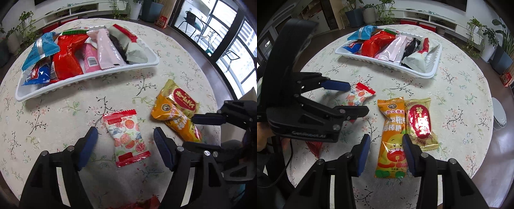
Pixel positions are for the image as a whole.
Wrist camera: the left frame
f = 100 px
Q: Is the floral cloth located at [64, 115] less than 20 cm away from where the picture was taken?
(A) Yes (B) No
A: A
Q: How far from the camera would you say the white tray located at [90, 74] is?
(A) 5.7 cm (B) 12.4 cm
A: B
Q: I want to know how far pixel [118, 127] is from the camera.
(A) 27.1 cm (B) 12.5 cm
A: B
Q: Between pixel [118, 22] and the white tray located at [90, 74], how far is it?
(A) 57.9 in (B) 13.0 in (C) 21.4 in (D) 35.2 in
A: B
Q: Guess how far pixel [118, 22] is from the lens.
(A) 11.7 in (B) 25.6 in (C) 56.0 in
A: A
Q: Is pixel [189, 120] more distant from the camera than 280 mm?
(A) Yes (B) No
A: B
